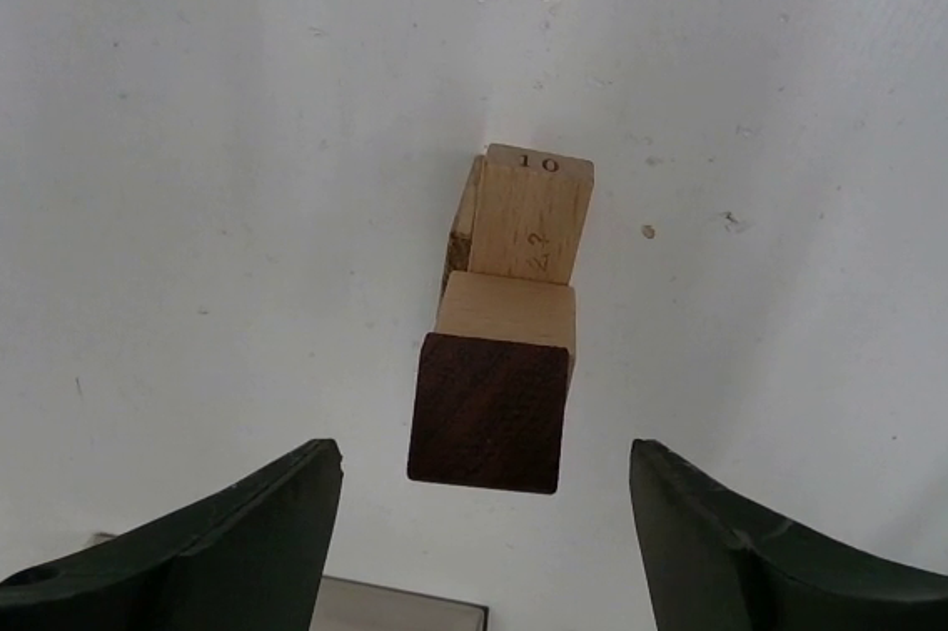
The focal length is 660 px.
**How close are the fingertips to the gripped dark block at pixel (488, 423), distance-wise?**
0.8 inches

